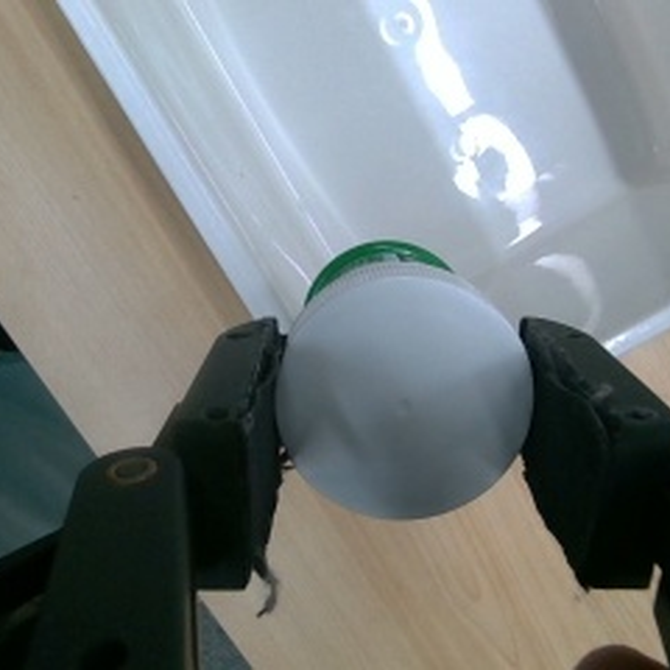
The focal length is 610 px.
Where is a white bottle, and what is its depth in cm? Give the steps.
Location: (403, 408)
Edge pixels: (309, 302), (491, 484)
Size in the image = √((491 - 309)² + (484 - 302)²) = 257 px
True size ≈ 3.9 cm
Distance from the camera = focal length · true size / size in the image = 610 · 3.9 / 257 = 9.3 cm
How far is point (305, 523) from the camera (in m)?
0.30
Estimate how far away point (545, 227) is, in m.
0.27
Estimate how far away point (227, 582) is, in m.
0.08
